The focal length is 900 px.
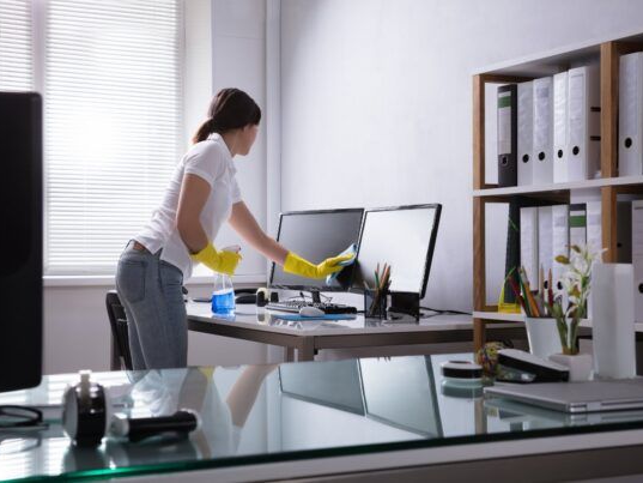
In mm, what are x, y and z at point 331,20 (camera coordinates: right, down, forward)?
(47, -1087, 4450)

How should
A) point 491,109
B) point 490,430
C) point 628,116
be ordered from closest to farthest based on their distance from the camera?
point 490,430 < point 628,116 < point 491,109

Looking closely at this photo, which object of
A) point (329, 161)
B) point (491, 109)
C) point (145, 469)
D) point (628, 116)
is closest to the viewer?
point (145, 469)

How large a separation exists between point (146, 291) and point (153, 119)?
220cm

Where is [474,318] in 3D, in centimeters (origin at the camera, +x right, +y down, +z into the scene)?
(48, 24, 285)

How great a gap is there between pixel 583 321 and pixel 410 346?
122cm

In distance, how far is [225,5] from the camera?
15.8 ft

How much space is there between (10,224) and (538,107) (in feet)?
6.12

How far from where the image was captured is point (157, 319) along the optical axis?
2.92m

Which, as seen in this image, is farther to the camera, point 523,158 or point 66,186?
point 66,186

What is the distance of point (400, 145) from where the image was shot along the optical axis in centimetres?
388

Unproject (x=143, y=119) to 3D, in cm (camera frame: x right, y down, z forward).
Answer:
(-97, -67, 491)

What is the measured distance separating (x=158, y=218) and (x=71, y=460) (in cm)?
206

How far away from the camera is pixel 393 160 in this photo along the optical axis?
3929mm

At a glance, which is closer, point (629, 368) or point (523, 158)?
point (629, 368)

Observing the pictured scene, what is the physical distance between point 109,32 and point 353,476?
13.7 feet

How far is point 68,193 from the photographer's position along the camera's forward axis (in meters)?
4.71

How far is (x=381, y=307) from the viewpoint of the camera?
10.7 ft

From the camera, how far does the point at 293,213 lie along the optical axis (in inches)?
153

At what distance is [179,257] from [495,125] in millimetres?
1247

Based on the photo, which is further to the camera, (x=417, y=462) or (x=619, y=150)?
(x=619, y=150)

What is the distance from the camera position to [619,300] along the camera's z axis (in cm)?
159

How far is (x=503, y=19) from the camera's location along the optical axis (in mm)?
3302
